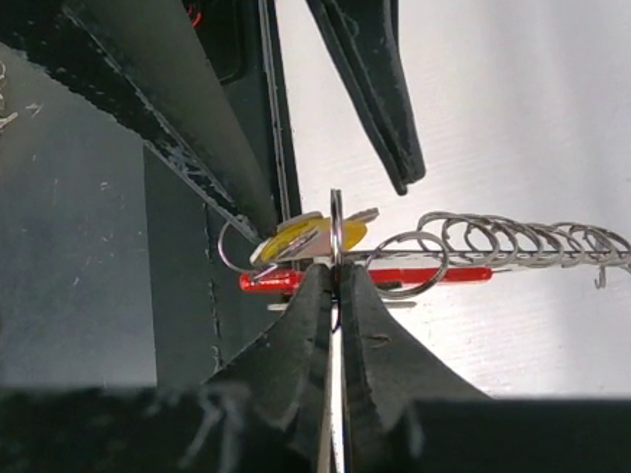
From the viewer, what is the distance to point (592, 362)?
1.079 feet

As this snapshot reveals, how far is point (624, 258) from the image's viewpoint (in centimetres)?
31.6

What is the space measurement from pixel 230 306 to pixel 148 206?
0.123 m

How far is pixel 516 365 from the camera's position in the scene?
35.1cm

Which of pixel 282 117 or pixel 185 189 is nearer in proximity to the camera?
pixel 282 117

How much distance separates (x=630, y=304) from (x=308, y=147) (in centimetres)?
23.2

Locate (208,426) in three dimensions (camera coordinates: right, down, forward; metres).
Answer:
(-0.005, 0.010, 0.033)

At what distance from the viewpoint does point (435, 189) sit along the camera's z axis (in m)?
0.386

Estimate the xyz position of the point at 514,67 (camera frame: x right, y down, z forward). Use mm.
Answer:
(119, -101, 362)

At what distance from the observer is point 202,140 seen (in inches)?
4.90

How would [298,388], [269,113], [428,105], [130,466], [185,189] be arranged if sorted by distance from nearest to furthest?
1. [130,466]
2. [298,388]
3. [428,105]
4. [269,113]
5. [185,189]

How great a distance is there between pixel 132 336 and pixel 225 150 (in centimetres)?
42.6

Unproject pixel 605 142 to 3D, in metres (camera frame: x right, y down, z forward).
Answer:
(0.159, -0.052, 0.331)

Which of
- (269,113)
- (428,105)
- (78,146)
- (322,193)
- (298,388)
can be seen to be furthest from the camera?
(78,146)

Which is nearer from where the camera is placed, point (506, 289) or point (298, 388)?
point (298, 388)

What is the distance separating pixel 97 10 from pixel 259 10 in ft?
1.318

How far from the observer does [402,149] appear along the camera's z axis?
12.5cm

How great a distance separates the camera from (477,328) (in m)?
0.365

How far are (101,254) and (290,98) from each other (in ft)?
0.750

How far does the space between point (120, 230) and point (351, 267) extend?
44.5cm

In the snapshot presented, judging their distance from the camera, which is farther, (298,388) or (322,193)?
(322,193)

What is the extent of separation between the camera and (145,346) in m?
0.517

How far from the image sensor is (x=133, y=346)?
0.526 meters
